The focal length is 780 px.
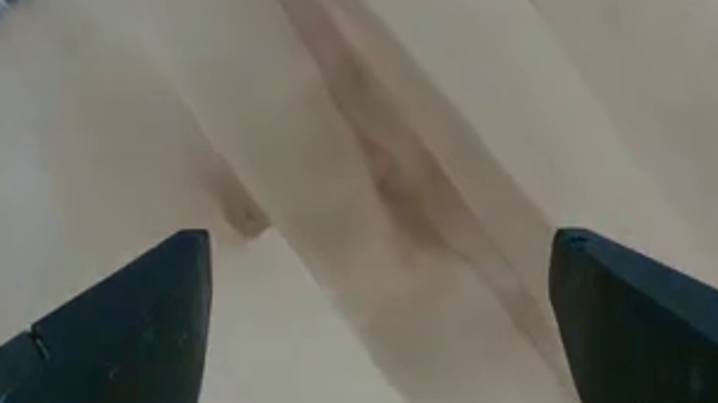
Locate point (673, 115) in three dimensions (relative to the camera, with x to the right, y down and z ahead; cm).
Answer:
(8.6, -2.4, 21.4)

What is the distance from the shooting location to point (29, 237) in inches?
7.63

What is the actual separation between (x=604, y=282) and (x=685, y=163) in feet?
0.455

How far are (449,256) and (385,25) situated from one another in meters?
0.063

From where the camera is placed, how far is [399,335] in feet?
0.689

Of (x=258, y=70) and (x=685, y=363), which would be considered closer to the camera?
(x=685, y=363)

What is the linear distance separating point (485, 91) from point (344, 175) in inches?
1.71

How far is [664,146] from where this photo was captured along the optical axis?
21.5 centimetres

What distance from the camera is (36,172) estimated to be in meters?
0.192

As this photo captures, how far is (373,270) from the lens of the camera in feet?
0.679

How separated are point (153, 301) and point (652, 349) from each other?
0.052 m

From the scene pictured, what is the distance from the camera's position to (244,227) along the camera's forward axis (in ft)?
0.660

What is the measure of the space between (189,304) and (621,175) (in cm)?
15.4

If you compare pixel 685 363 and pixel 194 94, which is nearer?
pixel 685 363

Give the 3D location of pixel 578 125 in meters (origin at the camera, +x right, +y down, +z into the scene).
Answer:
(0.059, -0.021, 0.210)

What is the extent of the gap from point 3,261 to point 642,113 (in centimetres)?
17.2

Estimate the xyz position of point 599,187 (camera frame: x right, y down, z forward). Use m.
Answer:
(0.065, -0.004, 0.213)

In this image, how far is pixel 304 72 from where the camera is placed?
19.8 cm

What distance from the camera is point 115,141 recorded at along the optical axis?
194 mm

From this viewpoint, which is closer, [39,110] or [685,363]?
[685,363]

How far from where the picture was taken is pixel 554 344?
0.216 metres
